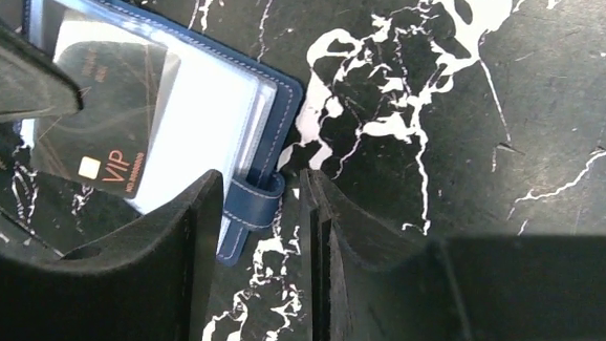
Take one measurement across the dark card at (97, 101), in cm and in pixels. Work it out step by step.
Actual size ≈ 7.2 cm
Edges: (82, 181), (110, 42)
Apparent size = √((110 - 82)² + (181 - 42)²) = 142 px
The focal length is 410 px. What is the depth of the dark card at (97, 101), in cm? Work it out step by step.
Distance = focal length · actual size / apparent size = 410 · 7.2 / 142 = 20.8 cm
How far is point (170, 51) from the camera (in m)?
0.186
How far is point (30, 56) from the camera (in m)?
0.181
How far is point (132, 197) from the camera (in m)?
0.217
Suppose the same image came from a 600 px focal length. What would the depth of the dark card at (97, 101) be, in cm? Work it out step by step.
Distance = focal length · actual size / apparent size = 600 · 7.2 / 142 = 30.4 cm
